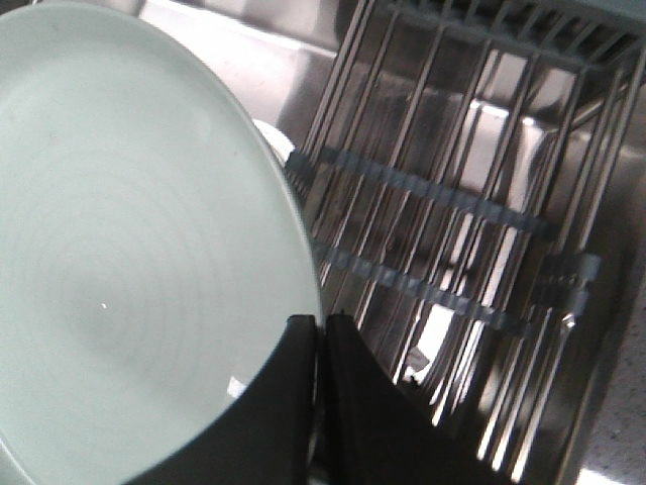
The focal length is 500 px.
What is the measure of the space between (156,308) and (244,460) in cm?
11.4

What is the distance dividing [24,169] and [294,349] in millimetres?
139

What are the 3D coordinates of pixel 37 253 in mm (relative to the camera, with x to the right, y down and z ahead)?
(-103, 9, 182)

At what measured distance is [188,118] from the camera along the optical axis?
0.504ft

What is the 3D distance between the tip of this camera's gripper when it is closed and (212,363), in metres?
0.054

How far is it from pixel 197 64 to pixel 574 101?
11.92 inches

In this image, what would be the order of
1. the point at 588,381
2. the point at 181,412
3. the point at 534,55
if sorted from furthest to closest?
the point at 534,55
the point at 588,381
the point at 181,412

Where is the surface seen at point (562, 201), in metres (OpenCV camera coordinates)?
(0.165, -0.018, 0.347)

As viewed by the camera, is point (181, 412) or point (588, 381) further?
point (588, 381)

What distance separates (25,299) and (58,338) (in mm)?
19

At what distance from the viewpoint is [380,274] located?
1.179 ft

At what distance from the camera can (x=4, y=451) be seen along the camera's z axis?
0.613 ft

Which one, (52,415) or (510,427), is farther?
(510,427)

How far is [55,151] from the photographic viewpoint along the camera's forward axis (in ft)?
0.578

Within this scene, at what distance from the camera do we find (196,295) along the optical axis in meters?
0.161

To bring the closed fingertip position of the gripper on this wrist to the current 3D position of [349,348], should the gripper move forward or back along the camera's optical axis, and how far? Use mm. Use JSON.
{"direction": "back", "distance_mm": 23}

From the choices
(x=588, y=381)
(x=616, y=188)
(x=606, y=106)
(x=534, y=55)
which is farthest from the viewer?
(x=534, y=55)

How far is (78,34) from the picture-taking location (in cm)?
15.3

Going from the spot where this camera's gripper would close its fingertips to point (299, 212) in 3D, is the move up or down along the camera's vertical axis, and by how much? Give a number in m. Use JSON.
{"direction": "up", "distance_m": 0.034}

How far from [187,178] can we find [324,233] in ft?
0.697

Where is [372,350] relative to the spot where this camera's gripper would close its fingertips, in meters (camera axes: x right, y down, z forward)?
(0.036, 0.059, 0.245)

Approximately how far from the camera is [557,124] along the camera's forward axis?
358mm

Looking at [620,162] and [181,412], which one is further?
[620,162]

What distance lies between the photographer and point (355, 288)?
367 mm

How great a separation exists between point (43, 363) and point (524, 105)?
1.091ft

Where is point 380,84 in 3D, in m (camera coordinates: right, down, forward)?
(0.041, -0.104, 0.365)

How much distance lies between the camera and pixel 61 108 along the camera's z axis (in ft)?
0.565
